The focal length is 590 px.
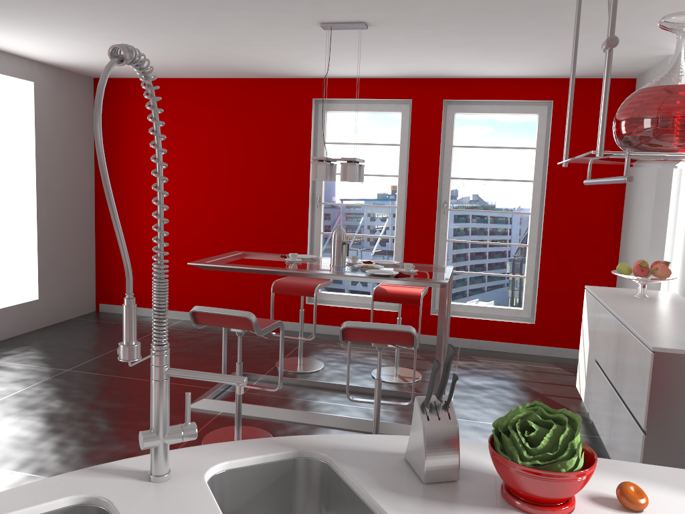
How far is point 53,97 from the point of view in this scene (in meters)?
5.91

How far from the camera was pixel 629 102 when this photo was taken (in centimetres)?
112

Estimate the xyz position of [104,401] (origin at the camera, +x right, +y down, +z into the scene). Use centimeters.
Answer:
(-165, 100, 411)

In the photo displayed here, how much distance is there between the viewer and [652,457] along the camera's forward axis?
9.05ft

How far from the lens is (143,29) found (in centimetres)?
427

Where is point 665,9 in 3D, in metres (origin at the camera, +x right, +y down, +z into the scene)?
(1.81, -1.38, 3.32)

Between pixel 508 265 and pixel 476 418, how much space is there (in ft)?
7.07

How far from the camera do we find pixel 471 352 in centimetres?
573

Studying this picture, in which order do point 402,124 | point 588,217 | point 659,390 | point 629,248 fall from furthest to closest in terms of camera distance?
point 402,124
point 588,217
point 629,248
point 659,390

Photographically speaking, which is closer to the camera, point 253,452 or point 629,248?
point 253,452

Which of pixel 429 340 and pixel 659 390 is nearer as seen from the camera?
pixel 659 390

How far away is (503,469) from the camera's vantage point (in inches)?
49.7

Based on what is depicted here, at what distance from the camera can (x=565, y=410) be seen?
1.32m

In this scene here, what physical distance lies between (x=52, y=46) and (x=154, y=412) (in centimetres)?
468

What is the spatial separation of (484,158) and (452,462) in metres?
4.76

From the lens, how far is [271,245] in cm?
623

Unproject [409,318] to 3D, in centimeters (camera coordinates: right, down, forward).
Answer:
(68, 62, 598)

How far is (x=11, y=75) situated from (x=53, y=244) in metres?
1.66

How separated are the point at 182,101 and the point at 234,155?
2.66 ft

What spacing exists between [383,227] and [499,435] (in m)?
4.75

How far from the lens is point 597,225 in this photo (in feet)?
18.0

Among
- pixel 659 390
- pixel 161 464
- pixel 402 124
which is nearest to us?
pixel 161 464

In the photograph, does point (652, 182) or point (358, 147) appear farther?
point (358, 147)
